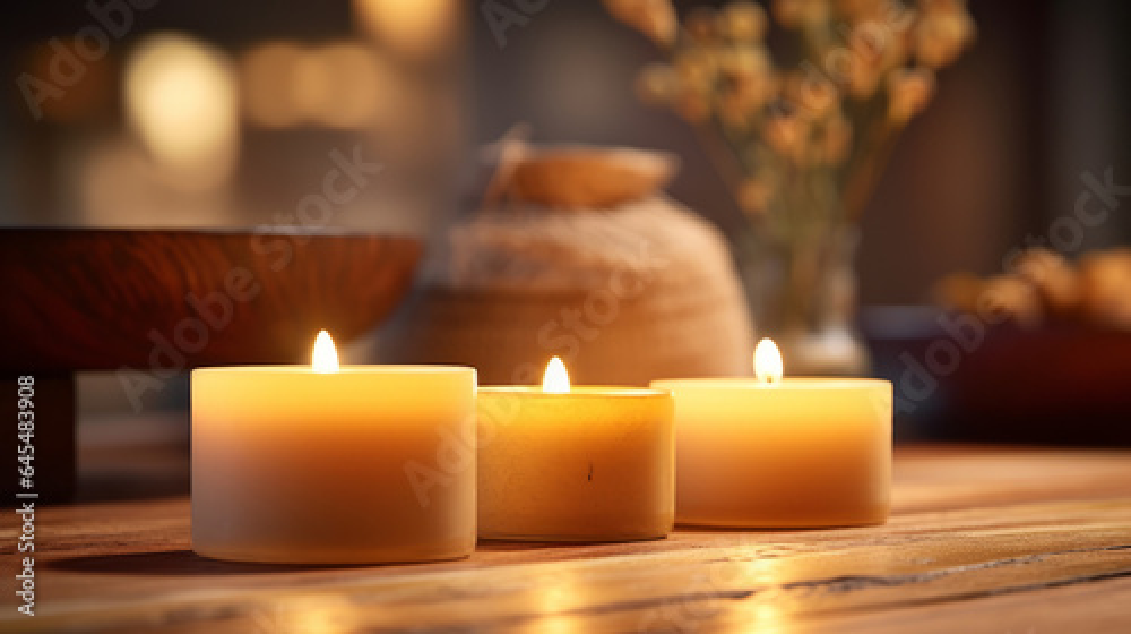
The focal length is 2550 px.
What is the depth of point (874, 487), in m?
0.79
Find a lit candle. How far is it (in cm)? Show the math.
Position in the image: (333, 463)
Edge pixels: (193, 463), (473, 463)
Size in pixels = 473 - 193 = 280 px
Actual size ≈ 7.5 cm
Depth = focal length * actual size / size in pixels = 2550 * 7.5 / 280 = 68.3 cm
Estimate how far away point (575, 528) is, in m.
0.73
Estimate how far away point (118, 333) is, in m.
0.86
